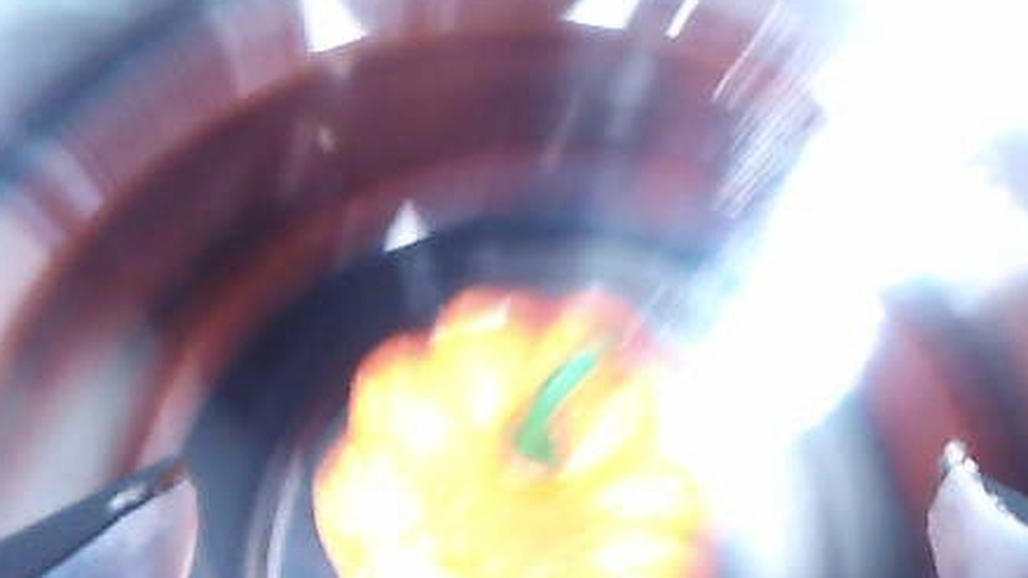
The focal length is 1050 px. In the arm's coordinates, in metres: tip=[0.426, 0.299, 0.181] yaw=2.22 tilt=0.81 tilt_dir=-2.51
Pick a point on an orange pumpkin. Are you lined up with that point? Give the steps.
Orange pumpkin: at (509, 518)
Spot straight below the gripper: (554, 571)
Offset right in the picture ≈ -0.008 m
Offset up in the picture ≈ 0.009 m
Picture right, in the arm's axes = (cos(yaw), sin(yaw)) = (cos(2.22), sin(2.22)) = (-0.605, 0.797)
Picture up, in the arm's axes = (-sin(yaw), cos(yaw)) = (-0.797, -0.605)
Move = offset right × picture right + offset up × picture up = -0.008 × (-0.605, 0.797) + 0.009 × (-0.797, -0.605) = (-0.002, -0.012) m
Target = tip + move = (0.426, 0.299) + (-0.002, -0.012) = (0.424, 0.287) m
Distance to move = √((-0.002)² + (-0.012)²) = 0.012 m
Lined up (within 0.02 m)? 0.012 < 0.02, so yes
